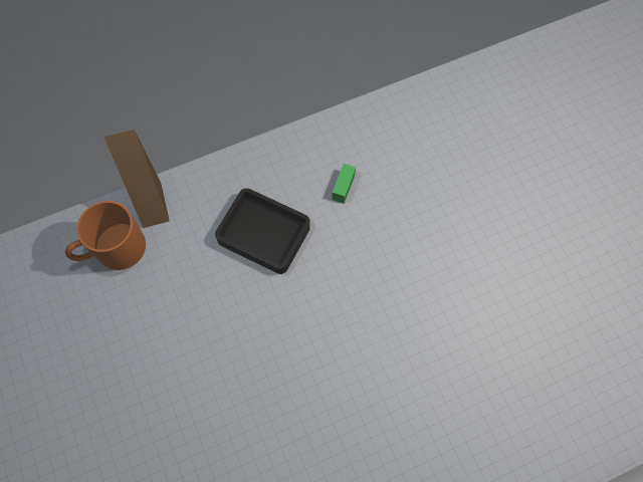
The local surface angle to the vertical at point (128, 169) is 24°.
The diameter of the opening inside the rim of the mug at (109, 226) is 8 centimetres.
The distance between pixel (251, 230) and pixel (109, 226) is 24 centimetres.
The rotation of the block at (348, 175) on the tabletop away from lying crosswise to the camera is 70°.
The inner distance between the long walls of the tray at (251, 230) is 9 centimetres.
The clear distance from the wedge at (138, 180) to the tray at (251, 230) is 9 centimetres.
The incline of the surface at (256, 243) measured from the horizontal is 0°.
